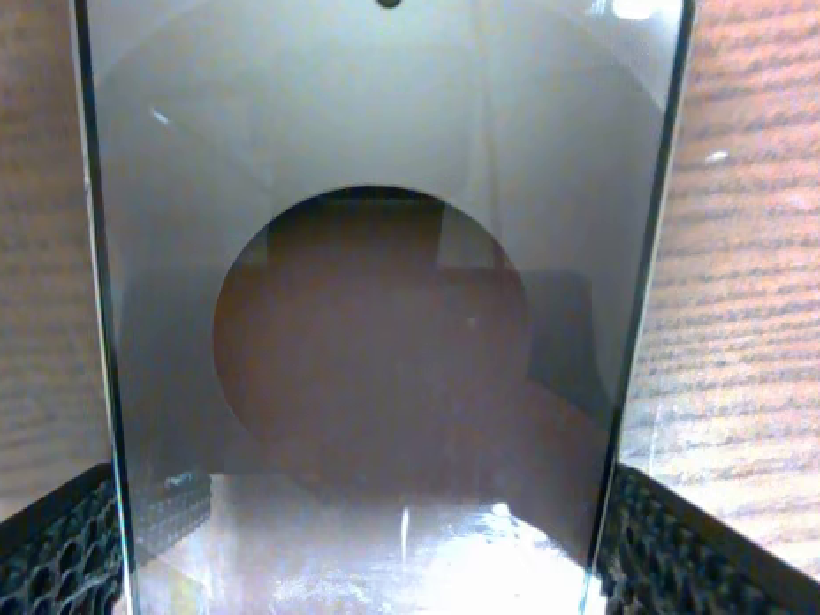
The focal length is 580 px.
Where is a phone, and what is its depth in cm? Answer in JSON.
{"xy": [379, 145], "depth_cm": 8.2}
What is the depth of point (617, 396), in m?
0.097
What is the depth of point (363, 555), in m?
0.102
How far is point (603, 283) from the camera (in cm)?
9.1
